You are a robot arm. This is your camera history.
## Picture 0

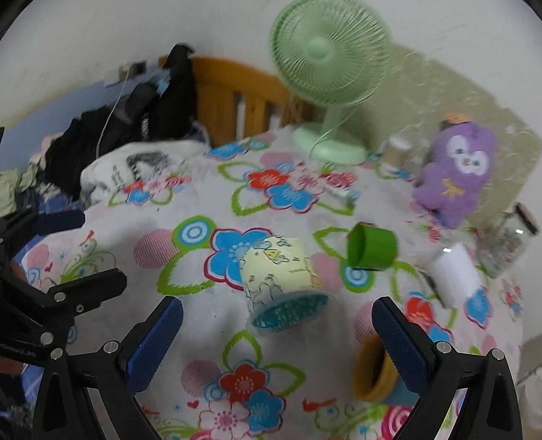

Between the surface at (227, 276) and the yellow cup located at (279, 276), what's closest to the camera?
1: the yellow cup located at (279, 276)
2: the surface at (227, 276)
1: the yellow cup located at (279, 276)
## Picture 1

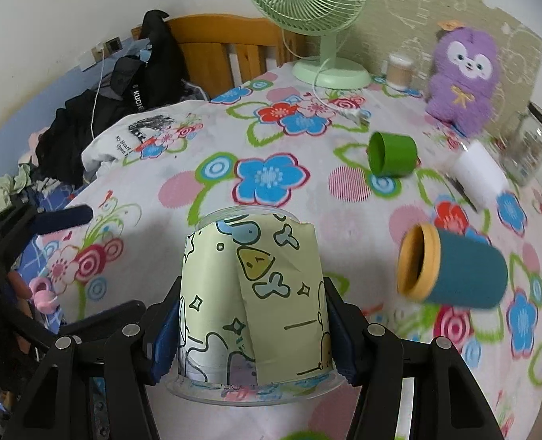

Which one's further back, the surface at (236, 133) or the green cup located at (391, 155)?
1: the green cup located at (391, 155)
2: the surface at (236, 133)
2: the surface at (236, 133)
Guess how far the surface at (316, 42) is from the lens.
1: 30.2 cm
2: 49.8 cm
2: 49.8 cm
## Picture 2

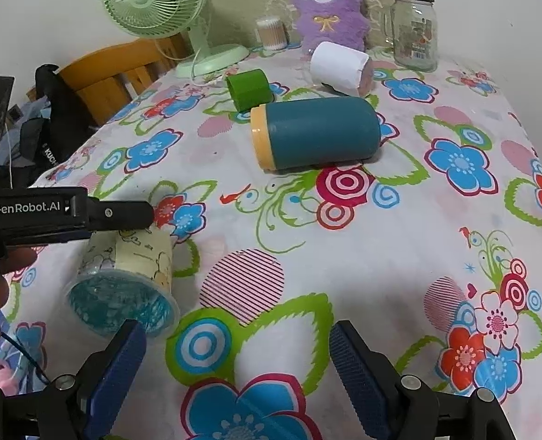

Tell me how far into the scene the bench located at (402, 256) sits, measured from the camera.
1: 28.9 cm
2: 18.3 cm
2: 18.3 cm
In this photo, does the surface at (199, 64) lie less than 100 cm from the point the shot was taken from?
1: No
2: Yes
2: Yes
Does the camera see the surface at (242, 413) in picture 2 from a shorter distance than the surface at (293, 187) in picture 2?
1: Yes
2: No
1: Yes
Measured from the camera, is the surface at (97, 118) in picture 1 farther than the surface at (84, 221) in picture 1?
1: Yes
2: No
1: Yes
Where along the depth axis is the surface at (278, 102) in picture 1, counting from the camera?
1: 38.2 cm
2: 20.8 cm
1: 38.2 cm
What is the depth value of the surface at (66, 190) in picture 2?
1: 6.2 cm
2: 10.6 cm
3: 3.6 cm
2: 10.6 cm
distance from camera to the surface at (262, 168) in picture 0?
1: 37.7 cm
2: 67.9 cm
1: 37.7 cm
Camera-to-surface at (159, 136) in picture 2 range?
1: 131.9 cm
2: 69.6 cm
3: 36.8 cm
3: 36.8 cm
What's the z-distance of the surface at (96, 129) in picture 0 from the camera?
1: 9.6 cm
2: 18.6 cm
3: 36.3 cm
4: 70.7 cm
4: 70.7 cm
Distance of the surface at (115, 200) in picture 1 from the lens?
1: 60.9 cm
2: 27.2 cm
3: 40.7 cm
2: 27.2 cm
